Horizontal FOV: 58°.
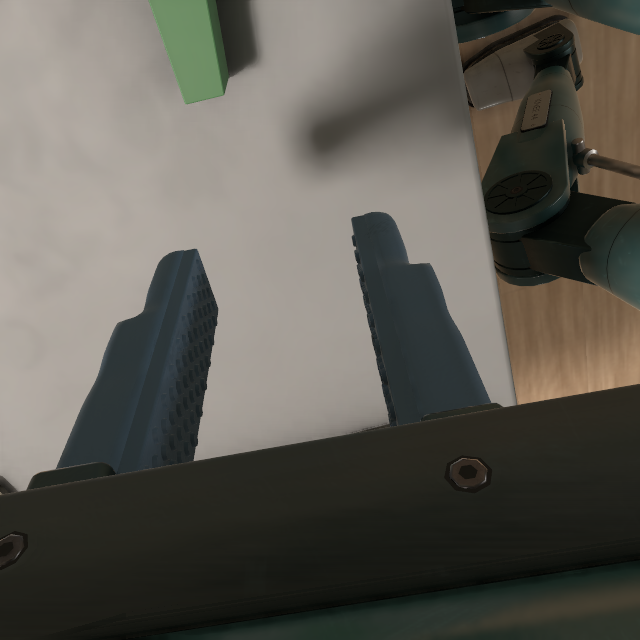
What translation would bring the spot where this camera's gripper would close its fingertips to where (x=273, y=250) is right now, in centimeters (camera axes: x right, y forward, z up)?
(-0.8, 6.7, 1.2)

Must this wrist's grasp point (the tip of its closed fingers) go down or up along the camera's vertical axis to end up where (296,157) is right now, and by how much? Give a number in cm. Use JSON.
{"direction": "up", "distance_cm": 4.1}

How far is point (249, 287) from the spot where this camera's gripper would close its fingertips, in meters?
0.079

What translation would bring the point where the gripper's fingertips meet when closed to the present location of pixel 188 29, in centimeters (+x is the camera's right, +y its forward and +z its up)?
(-2.5, 0.3, 6.4)

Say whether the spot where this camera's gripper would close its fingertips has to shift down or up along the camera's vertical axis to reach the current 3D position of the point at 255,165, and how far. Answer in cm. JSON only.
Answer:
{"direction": "up", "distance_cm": 3.9}

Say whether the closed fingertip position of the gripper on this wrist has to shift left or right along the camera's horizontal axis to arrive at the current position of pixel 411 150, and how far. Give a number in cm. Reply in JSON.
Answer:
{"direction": "right", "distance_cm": 4.2}

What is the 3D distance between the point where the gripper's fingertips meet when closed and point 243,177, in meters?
0.062

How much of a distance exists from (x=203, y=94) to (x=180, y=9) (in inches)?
0.87

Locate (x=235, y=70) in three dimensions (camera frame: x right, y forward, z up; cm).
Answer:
(-2.6, 17.9, 7.8)

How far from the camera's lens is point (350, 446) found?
6.5 centimetres

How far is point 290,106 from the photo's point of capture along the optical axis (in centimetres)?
18.7

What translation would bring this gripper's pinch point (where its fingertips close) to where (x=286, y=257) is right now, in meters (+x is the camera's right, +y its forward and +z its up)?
(-0.003, 0.069, 0.010)

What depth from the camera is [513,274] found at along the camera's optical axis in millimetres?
655

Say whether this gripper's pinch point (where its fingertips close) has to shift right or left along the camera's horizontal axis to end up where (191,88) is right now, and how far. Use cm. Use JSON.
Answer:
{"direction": "left", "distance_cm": 2.7}

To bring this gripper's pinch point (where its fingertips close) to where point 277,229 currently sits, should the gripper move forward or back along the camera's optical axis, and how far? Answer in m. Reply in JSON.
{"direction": "forward", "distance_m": 0.062}

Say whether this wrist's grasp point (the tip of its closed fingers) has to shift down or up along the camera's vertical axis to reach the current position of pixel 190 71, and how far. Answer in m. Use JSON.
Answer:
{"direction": "up", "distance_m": 0.055}

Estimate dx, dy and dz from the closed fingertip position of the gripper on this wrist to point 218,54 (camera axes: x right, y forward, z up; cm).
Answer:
(-1.8, 0.9, 6.0)

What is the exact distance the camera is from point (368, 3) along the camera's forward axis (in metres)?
0.170
